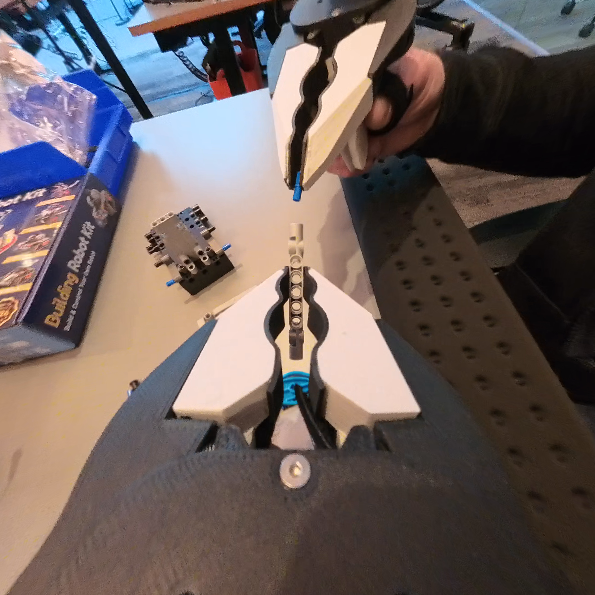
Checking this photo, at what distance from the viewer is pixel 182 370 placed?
0.245ft

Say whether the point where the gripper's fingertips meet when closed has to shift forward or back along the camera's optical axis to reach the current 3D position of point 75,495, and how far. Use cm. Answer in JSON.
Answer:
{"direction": "back", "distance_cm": 10.2}

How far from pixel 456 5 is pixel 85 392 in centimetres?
364.6

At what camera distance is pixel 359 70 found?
5.28 inches

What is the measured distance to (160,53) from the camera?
286.7 cm

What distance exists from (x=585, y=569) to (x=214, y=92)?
226.5 cm

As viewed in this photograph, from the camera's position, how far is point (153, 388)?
0.069m

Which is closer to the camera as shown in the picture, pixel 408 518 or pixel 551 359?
pixel 408 518

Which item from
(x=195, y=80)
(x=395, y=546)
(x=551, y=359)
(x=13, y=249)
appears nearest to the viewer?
(x=395, y=546)

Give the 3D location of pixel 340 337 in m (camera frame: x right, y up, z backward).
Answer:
(0.015, -0.014, -0.087)

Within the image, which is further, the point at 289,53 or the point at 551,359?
the point at 551,359

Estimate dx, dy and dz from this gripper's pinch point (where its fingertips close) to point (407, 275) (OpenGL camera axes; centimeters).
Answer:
(9.8, 0.4, -7.0)

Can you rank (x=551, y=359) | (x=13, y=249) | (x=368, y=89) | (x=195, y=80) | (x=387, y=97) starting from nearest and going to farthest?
(x=368, y=89), (x=387, y=97), (x=551, y=359), (x=13, y=249), (x=195, y=80)

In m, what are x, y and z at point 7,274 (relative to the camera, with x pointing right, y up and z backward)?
(-0.291, 0.023, -0.251)

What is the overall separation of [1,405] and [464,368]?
1.397 ft

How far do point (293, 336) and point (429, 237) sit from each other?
0.601ft

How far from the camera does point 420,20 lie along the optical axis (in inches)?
15.43

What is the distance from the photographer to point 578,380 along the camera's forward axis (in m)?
0.168

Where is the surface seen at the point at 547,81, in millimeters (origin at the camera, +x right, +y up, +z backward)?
(218, 188, -218)

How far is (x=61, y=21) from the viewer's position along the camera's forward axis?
2.394 meters

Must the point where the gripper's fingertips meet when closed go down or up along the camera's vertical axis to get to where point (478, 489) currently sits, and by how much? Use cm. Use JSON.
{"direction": "down", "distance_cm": 5.4}

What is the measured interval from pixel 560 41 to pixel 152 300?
9.597 feet

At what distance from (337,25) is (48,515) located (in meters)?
0.408

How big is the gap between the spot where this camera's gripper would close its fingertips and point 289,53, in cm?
14.4

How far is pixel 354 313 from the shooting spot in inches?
3.87

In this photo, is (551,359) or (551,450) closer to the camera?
(551,450)

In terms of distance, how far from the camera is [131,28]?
3.580 feet
